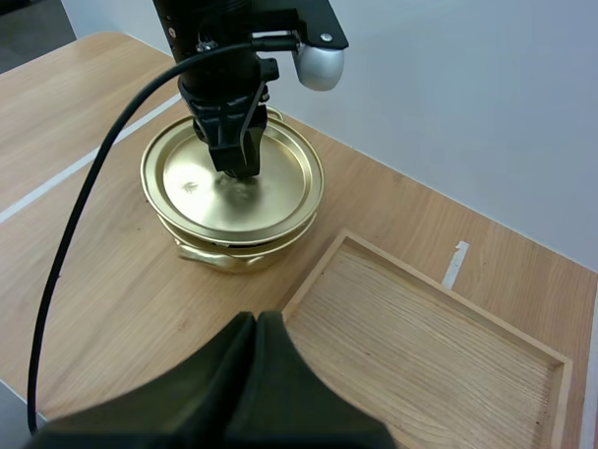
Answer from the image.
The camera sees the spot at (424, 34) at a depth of 38 centimeters.
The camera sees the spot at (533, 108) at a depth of 37 centimeters.
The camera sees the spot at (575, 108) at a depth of 35 centimeters.
